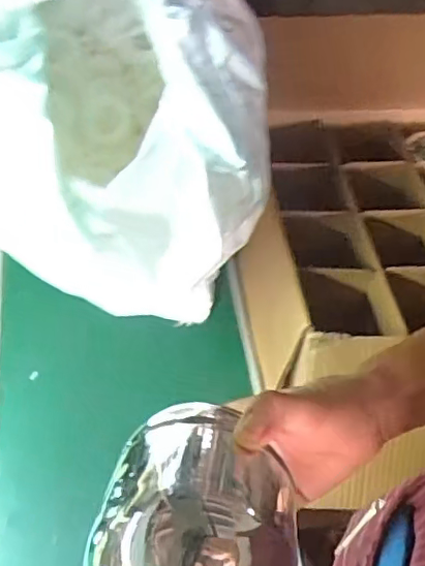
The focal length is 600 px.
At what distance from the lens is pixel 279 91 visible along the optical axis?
0.916m

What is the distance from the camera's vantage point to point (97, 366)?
0.793m

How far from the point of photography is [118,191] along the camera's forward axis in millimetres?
624

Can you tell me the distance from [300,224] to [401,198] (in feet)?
0.610

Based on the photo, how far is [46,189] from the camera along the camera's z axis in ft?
2.068

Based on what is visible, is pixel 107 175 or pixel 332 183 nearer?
pixel 107 175

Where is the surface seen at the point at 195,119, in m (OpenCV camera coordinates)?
(-0.017, -0.167, 0.618)

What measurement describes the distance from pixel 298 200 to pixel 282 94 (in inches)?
6.86

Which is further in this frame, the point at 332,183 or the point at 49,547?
the point at 332,183

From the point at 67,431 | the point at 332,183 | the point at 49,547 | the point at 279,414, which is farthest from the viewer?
the point at 332,183

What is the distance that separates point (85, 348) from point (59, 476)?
0.163 meters

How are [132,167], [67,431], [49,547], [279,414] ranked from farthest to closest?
[67,431], [49,547], [132,167], [279,414]

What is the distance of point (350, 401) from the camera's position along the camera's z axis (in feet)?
1.192

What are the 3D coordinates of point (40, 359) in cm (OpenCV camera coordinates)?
(-22.1, 9.9, 77.0)

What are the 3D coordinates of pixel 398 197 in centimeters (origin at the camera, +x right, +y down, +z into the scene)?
(26.6, -12.2, 87.0)

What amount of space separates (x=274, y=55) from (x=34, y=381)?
58.0cm

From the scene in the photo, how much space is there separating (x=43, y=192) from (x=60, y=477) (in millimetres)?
341

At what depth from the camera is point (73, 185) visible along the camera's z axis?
607 millimetres

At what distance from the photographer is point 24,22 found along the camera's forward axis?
0.622 meters

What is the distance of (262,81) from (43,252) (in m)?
0.302

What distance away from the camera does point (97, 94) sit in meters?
0.768

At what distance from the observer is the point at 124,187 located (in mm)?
622

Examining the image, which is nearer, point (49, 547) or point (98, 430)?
point (49, 547)
